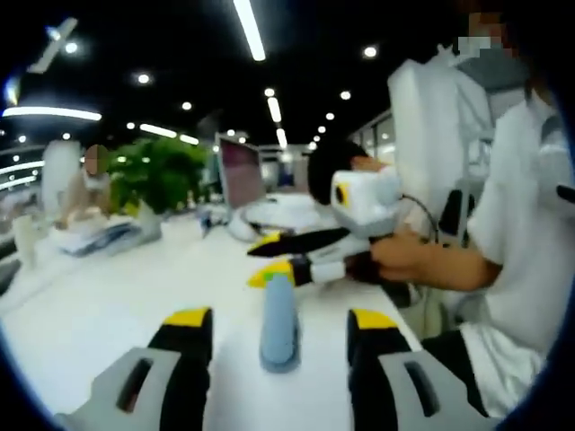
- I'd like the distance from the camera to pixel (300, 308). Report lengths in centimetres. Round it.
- The camera is 18 cm from pixel (300, 308).
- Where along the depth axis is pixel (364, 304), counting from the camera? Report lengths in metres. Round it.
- The camera is 0.18 m from pixel (364, 304).
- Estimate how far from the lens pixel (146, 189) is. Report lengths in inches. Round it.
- 13 in.
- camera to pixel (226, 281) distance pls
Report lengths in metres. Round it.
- It's 0.23 m away.
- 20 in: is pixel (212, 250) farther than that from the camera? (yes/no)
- no
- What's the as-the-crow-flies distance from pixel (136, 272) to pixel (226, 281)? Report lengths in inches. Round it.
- Roughly 6 in in a straight line.
